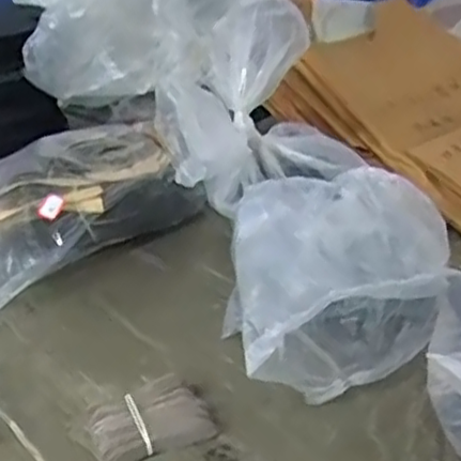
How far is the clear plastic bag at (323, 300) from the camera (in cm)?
62.8
